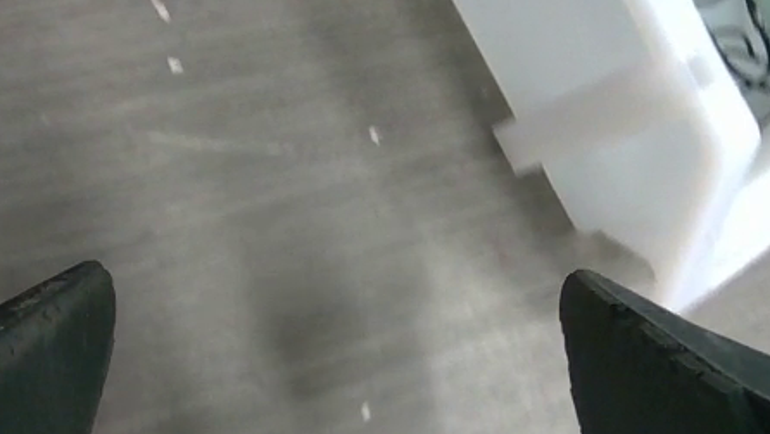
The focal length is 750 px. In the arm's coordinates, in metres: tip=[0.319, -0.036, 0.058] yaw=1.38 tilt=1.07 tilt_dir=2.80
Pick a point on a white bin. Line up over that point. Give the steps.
White bin: at (686, 182)
Spot straight below the gripper: (292, 294)
Error right in the image ≈ 0.069 m
Error up in the image ≈ 0.021 m
Image right, in the arm's axes = (cos(yaw), sin(yaw)) = (cos(1.38), sin(1.38)) = (0.190, 0.982)
Image up, in the arm's axes = (-sin(yaw), cos(yaw)) = (-0.982, 0.190)
Move = error right × image right + error up × image up = 0.069 × (0.190, 0.982) + 0.021 × (-0.982, 0.190) = (-0.008, 0.072) m
New position = tip + move = (0.319, -0.036) + (-0.008, 0.072) = (0.311, 0.036) m
Distance to move = √((-0.008)² + 0.072²) = 0.072 m
Lined up before the move (within 0.02 m)? 0.072 ≥ 0.02, so no
